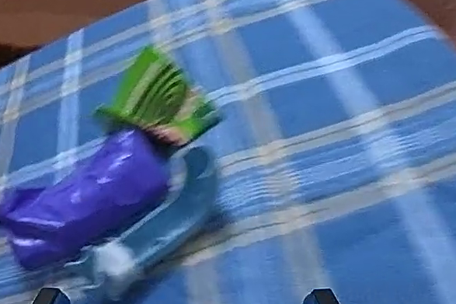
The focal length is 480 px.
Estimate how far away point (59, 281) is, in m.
0.20
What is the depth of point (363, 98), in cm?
21.2
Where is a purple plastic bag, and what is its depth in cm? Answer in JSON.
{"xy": [121, 183], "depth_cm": 20.6}
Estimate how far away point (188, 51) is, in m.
0.28
